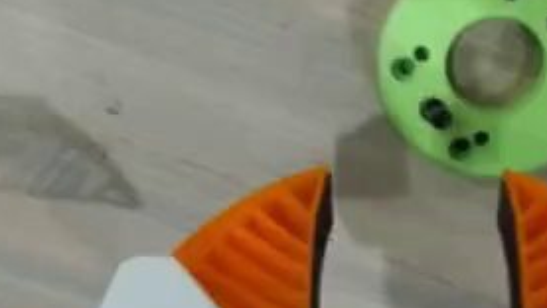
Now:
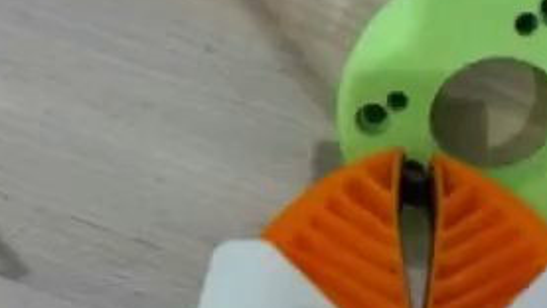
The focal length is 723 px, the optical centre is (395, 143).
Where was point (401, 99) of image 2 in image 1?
[424, 52]
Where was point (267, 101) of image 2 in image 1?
[326, 64]
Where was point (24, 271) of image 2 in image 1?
[140, 203]
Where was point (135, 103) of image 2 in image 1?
[229, 69]
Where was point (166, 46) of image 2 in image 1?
[254, 25]
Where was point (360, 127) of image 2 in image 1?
[394, 77]
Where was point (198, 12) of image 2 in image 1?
[277, 0]
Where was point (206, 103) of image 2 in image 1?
[281, 67]
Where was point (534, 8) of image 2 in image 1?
out of view
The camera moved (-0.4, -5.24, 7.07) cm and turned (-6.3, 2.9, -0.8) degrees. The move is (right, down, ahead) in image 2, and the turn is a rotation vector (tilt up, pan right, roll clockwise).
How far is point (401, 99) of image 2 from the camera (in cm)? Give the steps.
Match in image 1: (424, 52)
Lens distortion: small
Corrected for the turn = (424, 52) rotated by (6.3, -2.9, 0.8) degrees = (389, -30)
Disparity in y = -30 - 99 = -129 px
Pixels from centre = -30 - 143 = -173 px
Depth = (focal length × move down - pixels from centre × move ahead) / disparity = (723 × (-5.24) - (-173) × 7.07) / (-129) = (-3788.52 - (-1223.11)) / (-129) = -2565.41 / (-129) = 19.9 cm
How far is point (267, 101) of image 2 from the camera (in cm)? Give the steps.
Match in image 1: (326, 64)
Lens distortion: small
Corrected for the turn = (326, 64) rotated by (6.3, -2.9, 0.8) degrees = (289, -20)
Disparity in y = -20 - 101 = -121 px
Pixels from centre = -20 - 143 = -163 px
Depth = (focal length × move down - pixels from centre × move ahead) / disparity = (723 × (-5.24) - (-163) × 7.07) / (-121) = (-3788.52 - (-1152.41)) / (-121) = -2636.11 / (-121) = 21.8 cm
